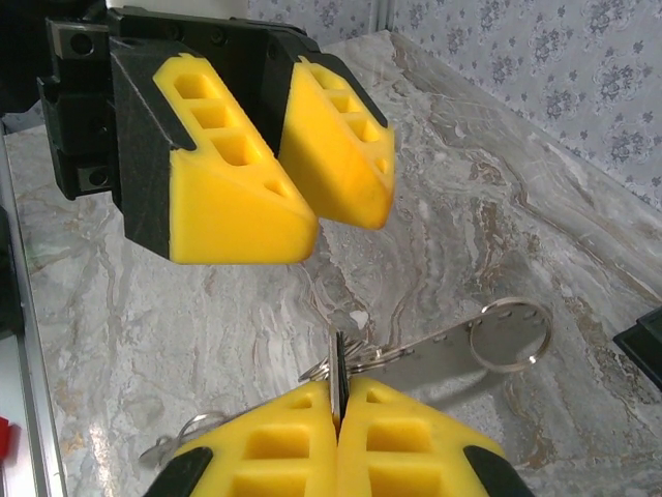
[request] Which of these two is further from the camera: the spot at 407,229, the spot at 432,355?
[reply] spot at 407,229
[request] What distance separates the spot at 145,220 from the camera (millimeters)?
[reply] 116
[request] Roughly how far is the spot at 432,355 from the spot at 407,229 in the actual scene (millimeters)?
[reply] 164
